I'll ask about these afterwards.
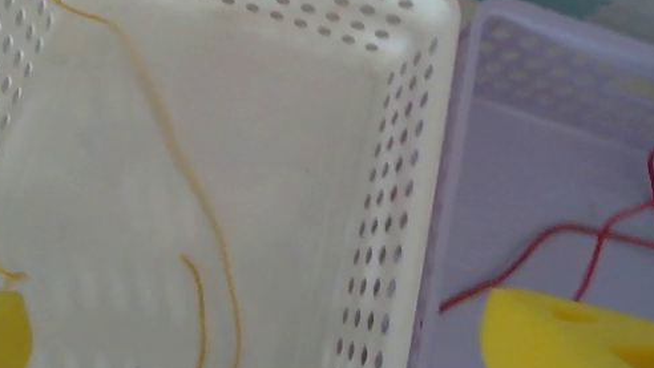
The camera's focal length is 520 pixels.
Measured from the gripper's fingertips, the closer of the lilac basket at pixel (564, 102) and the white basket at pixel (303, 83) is the white basket.
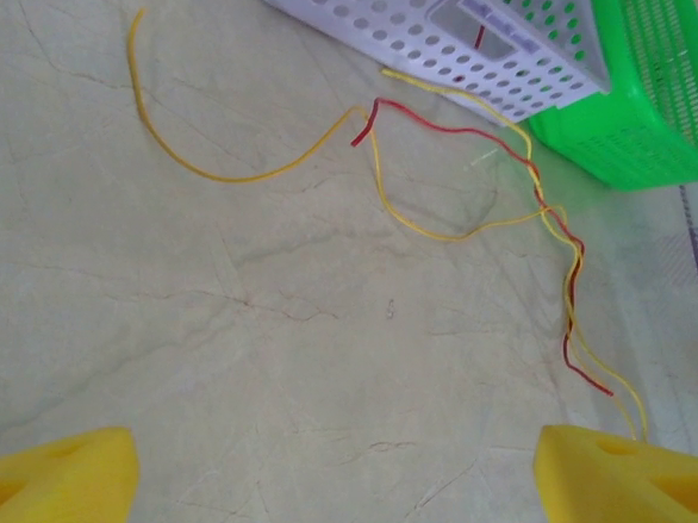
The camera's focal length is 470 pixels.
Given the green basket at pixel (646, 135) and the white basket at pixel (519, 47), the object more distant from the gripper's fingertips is the green basket.
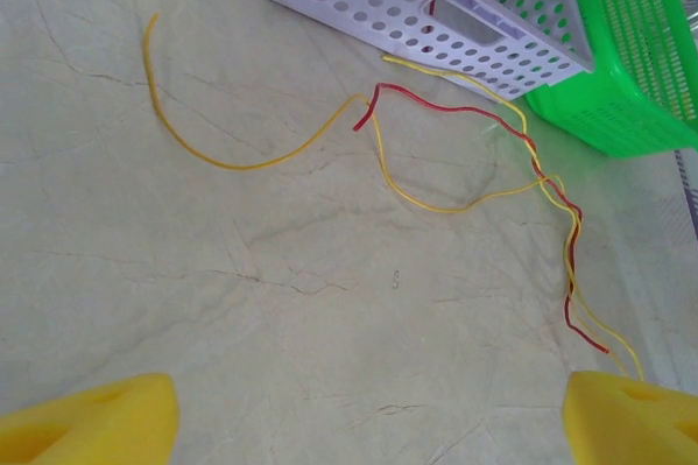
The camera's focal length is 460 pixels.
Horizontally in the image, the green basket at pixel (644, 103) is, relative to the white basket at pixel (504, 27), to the right.
